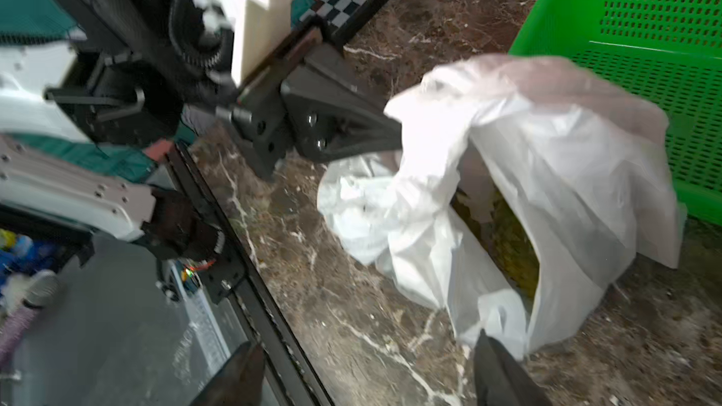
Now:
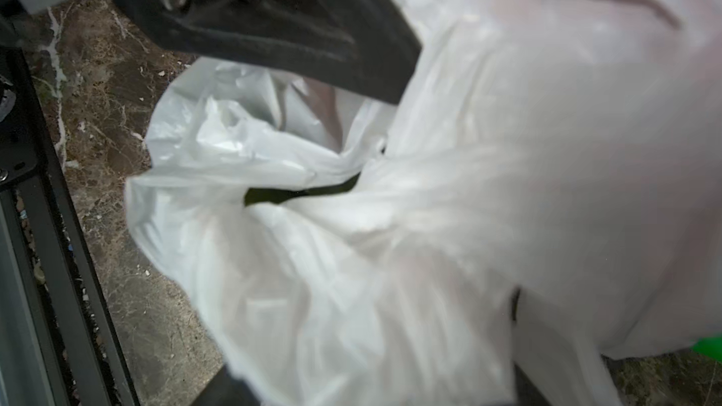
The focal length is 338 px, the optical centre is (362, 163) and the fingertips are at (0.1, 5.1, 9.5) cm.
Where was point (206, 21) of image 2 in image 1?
[333, 148]
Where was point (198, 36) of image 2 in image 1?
[332, 155]
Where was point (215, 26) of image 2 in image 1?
[337, 148]
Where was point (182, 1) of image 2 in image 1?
[324, 144]
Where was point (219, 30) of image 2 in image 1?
[338, 149]
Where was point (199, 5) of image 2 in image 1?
[330, 143]
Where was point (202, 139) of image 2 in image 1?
[342, 196]
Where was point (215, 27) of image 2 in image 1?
[337, 148]
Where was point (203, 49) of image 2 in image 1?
[335, 158]
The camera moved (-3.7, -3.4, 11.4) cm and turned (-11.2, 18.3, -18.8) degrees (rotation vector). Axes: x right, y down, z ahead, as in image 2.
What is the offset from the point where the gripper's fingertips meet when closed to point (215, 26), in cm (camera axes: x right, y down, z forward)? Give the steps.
In image 1: (337, 148)
Lens distortion: small, but non-square pixels can throw off triangulation
Depth by eye ≈ 8.6 cm
Right of the camera ≈ -3.8 cm
Down from the camera ≈ -3.3 cm
Offset = (right, down, depth) - fingertips = (-3.8, -3.3, 8.6) - (0.1, 5.1, 9.5) = (-3.9, -8.4, -0.9) cm
Is that point where the fingertips would close? no
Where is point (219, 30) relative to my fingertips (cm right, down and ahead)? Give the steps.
In image 1: (338, 149)
Lens distortion: small, but non-square pixels can throw off triangulation
Depth by eye ≈ 8.5 cm
Right of the camera ≈ -3.6 cm
Down from the camera ≈ -3.1 cm
Offset = (right, down, depth) - fingertips = (-3.6, -3.1, 8.5) - (0.1, 5.1, 9.5) = (-3.7, -8.2, -1.0) cm
Is that point where the fingertips would close? no
